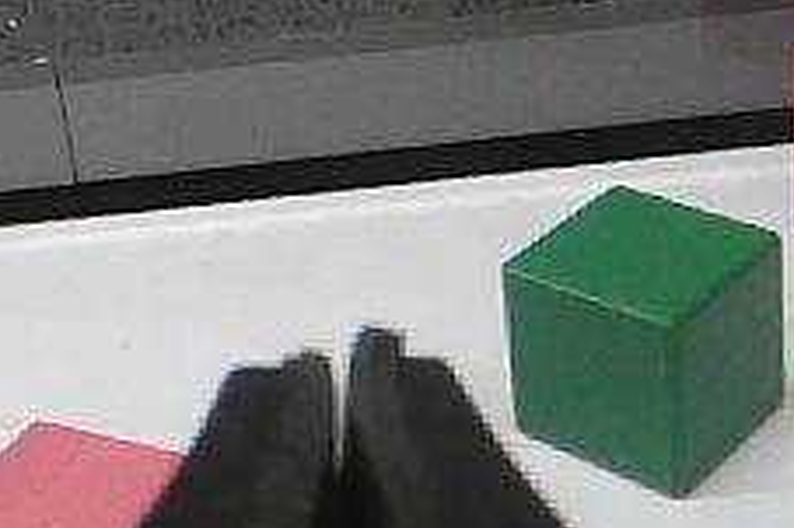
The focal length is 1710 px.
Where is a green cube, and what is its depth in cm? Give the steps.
Location: (648, 302)
Edge pixels: (643, 194), (643, 480)
Size in pixels = 480 - 194 = 286 px
Real size ≈ 7.1 cm
Distance from the camera = focal length * real size / size in pixels = 1710 * 7.1 / 286 = 42.5 cm
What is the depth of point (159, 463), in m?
0.34
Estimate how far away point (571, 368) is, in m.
0.41
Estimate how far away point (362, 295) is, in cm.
50.2
